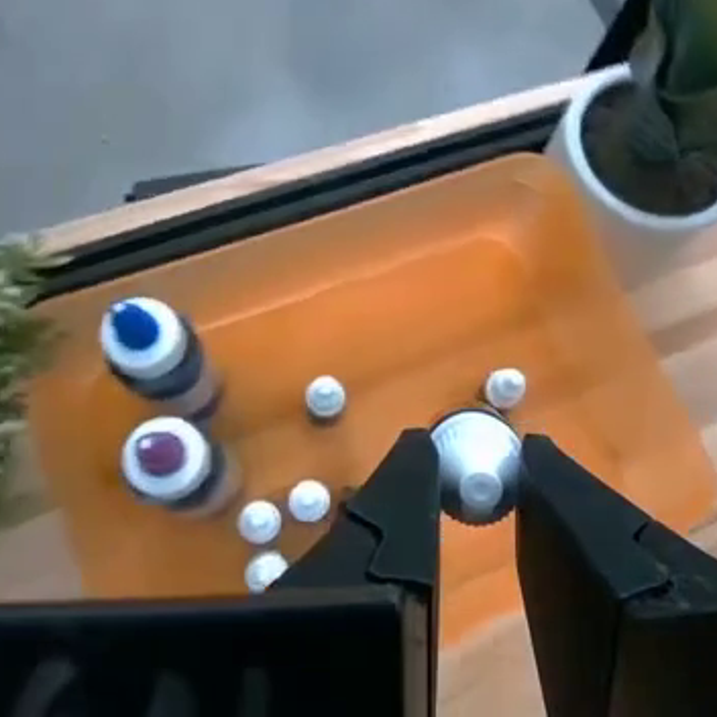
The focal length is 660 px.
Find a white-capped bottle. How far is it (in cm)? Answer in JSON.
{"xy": [157, 361], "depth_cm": 23.6}
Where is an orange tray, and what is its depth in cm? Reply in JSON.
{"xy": [434, 286], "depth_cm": 36.2}
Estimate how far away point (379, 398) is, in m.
0.340
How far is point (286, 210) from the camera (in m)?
0.348
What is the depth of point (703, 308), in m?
0.385
